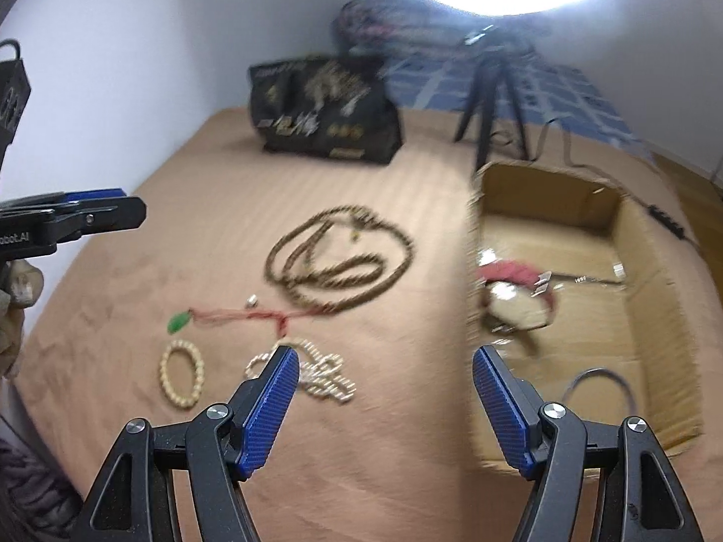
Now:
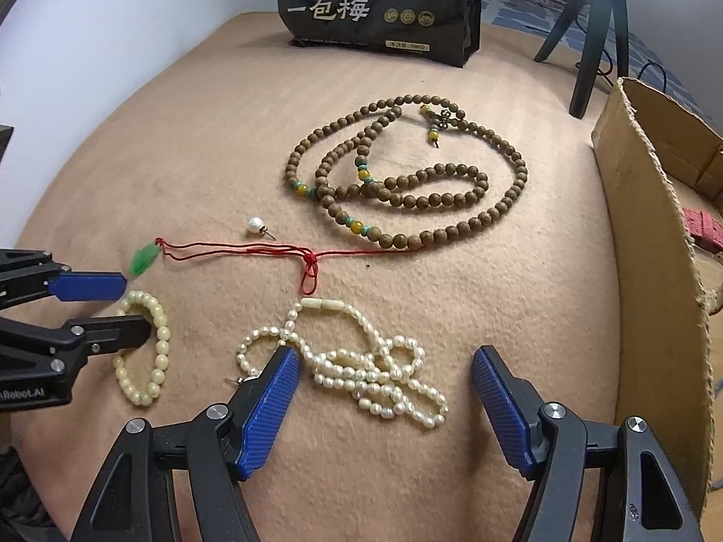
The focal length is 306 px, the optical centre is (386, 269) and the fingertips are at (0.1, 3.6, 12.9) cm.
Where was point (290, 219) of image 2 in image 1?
[271, 297]
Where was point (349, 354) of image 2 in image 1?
[304, 365]
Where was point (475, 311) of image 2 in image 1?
[372, 339]
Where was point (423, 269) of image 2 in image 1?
[343, 319]
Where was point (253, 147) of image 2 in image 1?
[243, 250]
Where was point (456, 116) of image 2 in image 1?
[371, 218]
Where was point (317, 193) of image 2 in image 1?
[285, 280]
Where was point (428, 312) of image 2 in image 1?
[345, 341]
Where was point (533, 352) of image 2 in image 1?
[405, 361]
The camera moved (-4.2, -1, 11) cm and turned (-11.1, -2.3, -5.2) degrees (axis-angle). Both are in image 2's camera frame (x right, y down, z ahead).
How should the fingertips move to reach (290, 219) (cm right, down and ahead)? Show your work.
Match in image 1: (271, 297)
Lens distortion: small
With the camera's turn undone = (271, 297) rotated by (11.1, 2.3, 5.2) degrees = (285, 228)
Disparity in y = 228 - 219 = 9 px, too small to triangulate
Depth ≈ 15.1 cm
Right of the camera ≈ -4.9 cm
Down from the camera ≈ -2.6 cm
Offset = (right, down, depth) - fingertips = (-4.9, -2.6, 15.1) - (0.1, 3.6, 12.9) = (-5.0, -6.2, 2.2) cm
Between the fingers? no
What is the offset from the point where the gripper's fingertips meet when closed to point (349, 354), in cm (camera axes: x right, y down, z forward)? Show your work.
Match in image 1: (304, 365)
Lens distortion: too large to triangulate
Depth ≈ 11.4 cm
Right of the camera = (x - centre x) * depth / focal length = (349 - 386) * 11.4 / 306 = -1.4 cm
Down from the camera = (y - centre y) * depth / focal length = (354 - 269) * 11.4 / 306 = 3.2 cm
Offset = (right, down, depth) - fingertips = (-1.4, 3.2, 11.4) - (0.1, 3.6, 12.9) = (-1.5, -0.4, -1.5) cm
Between the fingers? yes
